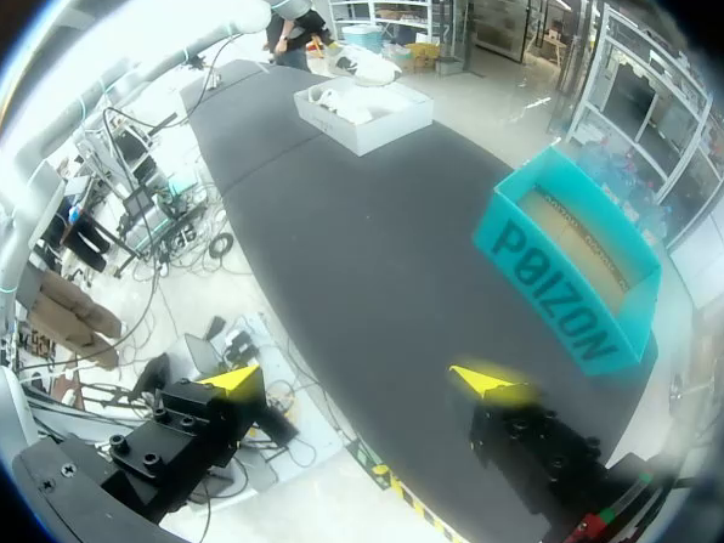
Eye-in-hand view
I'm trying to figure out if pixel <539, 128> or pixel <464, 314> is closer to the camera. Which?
pixel <464, 314>
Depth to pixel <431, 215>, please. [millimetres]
542
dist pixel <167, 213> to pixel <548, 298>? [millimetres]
2222
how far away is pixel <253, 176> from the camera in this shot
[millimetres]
671
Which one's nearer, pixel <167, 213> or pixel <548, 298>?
pixel <548, 298>
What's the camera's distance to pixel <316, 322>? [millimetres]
461
